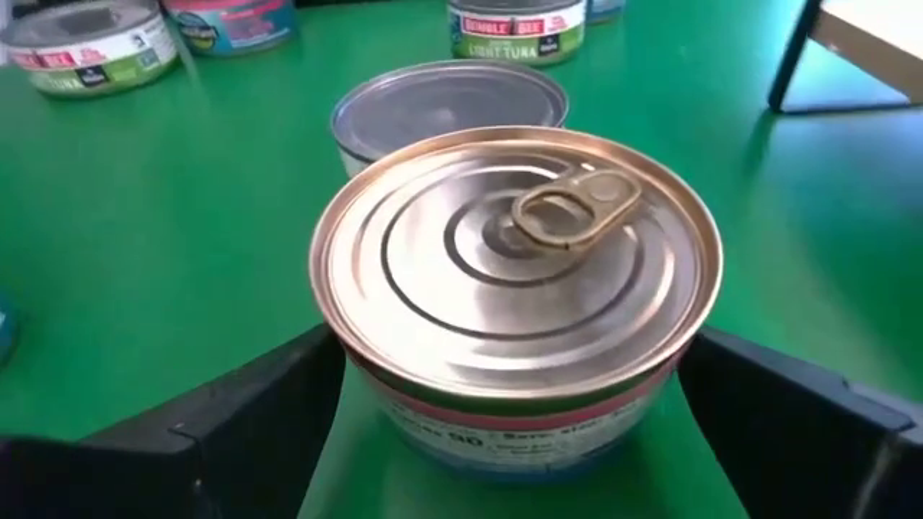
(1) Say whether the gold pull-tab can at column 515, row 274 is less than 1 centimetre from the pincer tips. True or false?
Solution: false
